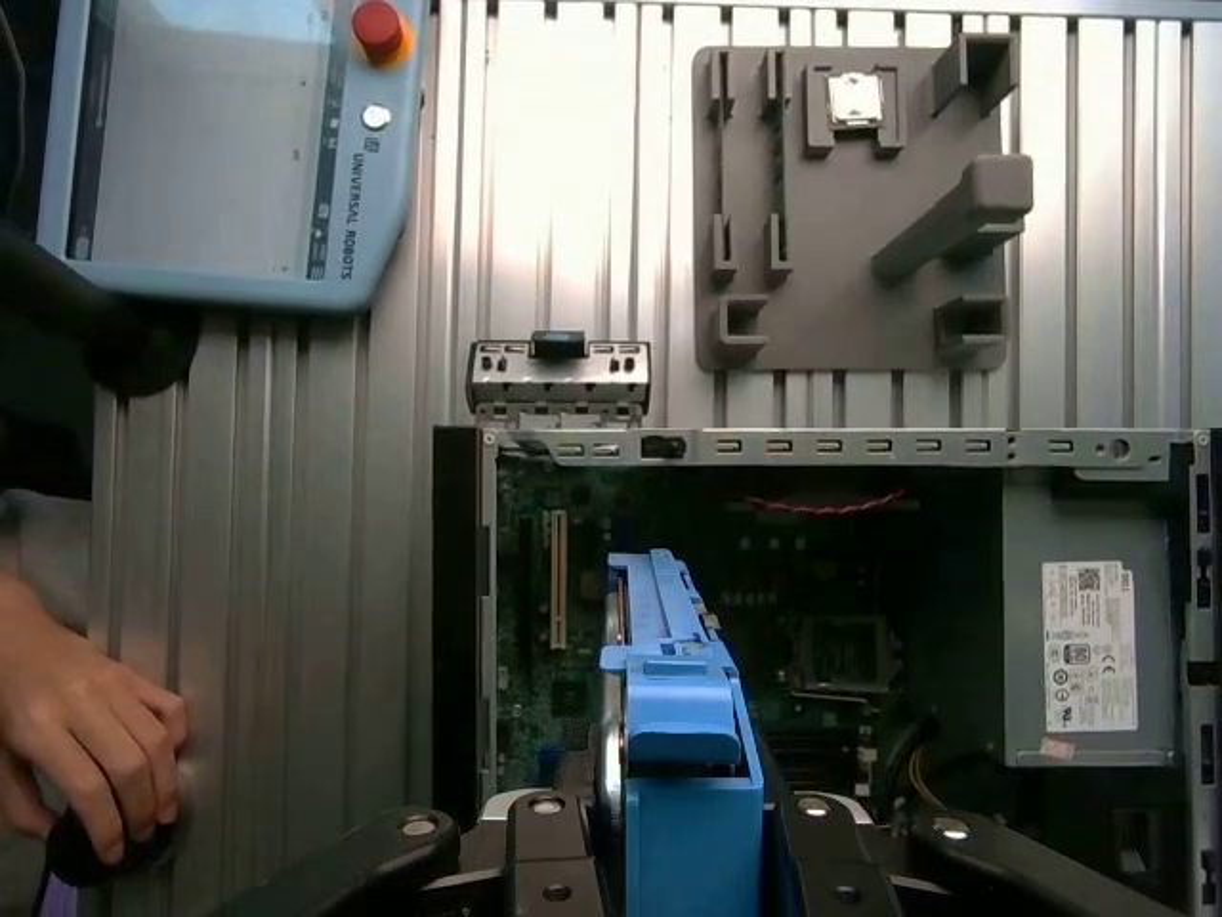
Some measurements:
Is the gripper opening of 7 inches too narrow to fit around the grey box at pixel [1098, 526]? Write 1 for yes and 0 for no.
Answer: 0
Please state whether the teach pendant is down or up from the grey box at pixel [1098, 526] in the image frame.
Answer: up
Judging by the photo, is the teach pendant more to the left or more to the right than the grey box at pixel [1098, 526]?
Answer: left
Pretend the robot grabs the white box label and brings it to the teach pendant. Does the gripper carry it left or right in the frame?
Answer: left
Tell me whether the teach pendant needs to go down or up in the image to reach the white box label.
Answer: down
